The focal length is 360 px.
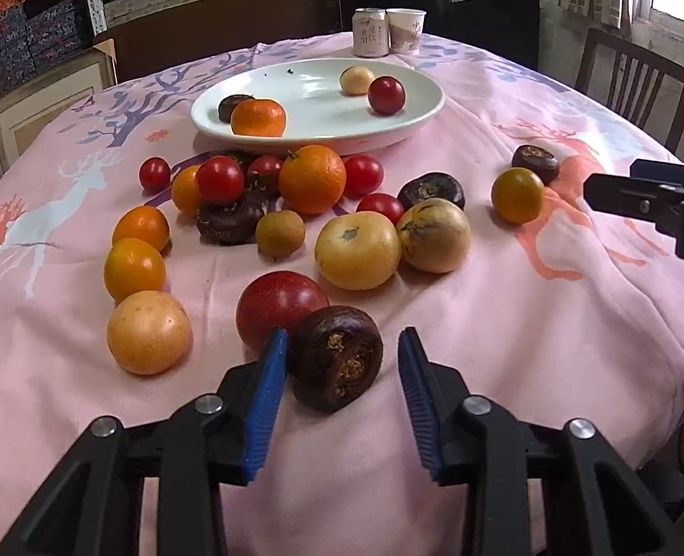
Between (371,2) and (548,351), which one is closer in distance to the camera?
(548,351)

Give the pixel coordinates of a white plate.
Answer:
(407, 114)

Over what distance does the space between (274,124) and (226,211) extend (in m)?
0.10

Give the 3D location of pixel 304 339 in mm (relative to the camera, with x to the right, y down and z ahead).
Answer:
(-13, 21, 122)

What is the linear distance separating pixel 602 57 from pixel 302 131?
1.53 metres

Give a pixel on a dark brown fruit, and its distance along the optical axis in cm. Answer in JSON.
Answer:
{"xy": [337, 359], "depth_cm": 12.2}

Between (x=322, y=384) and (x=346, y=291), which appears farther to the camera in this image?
(x=346, y=291)

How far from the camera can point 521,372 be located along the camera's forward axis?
134 mm

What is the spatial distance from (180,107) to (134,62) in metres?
0.96

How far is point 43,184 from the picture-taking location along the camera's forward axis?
295mm

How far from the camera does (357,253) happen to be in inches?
6.65

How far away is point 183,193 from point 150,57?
1225 millimetres

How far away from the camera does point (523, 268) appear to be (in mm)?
188

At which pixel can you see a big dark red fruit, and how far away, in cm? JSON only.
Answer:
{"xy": [282, 309], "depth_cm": 13.4}

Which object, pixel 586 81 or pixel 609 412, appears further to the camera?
pixel 586 81

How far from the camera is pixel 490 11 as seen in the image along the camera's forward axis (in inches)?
43.70

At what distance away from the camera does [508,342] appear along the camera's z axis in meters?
0.15

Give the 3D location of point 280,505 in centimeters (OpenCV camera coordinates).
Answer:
(-2.1, 8.0, 10.6)

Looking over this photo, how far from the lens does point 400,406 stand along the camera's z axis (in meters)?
0.14

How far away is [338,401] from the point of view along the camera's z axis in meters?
0.13
